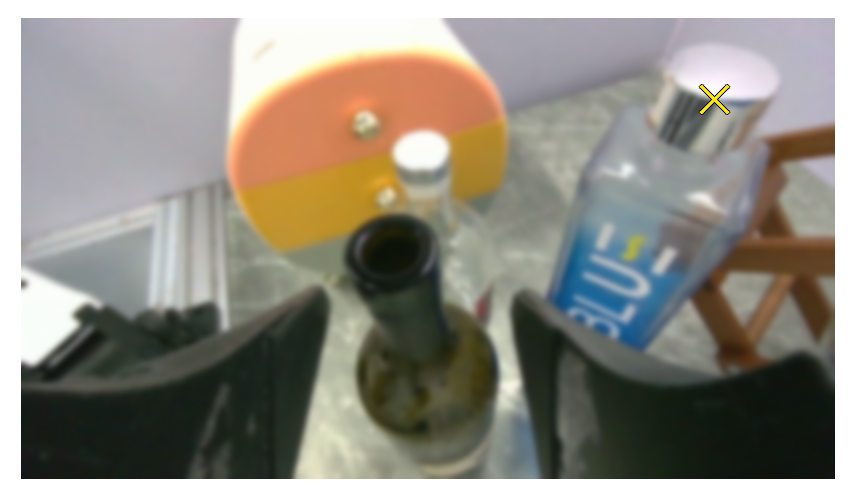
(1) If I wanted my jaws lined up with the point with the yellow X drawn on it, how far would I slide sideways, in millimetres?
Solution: 92 mm to the right
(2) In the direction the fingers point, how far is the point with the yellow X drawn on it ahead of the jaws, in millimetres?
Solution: About 36 mm
